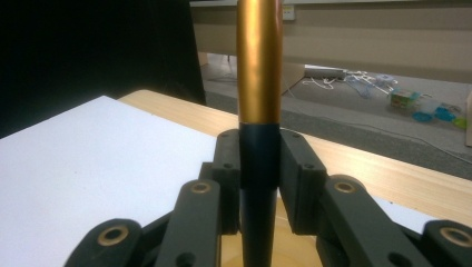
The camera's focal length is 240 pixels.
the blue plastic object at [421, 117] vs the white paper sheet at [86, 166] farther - The blue plastic object.
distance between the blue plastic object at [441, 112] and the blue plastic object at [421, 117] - 11.5 centimeters.
